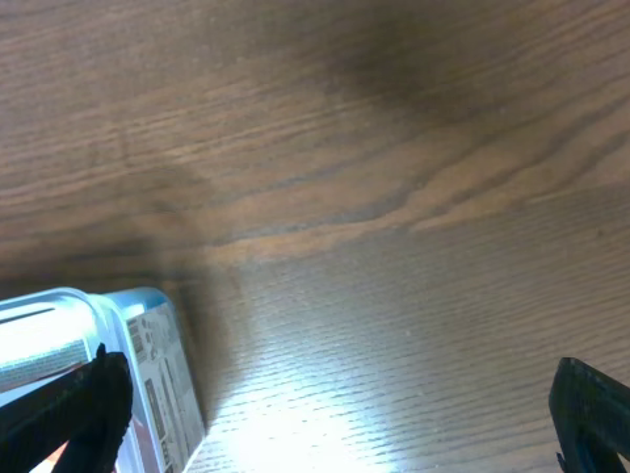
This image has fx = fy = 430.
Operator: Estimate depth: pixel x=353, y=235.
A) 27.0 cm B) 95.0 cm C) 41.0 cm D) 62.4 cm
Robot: A)
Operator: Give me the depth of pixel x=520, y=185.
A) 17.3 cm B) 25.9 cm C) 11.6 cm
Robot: B)
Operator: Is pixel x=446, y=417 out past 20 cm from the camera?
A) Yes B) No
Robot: A)
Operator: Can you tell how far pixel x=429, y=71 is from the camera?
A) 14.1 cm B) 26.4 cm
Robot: B)
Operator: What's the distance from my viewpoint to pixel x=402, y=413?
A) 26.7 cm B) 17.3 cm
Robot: A)
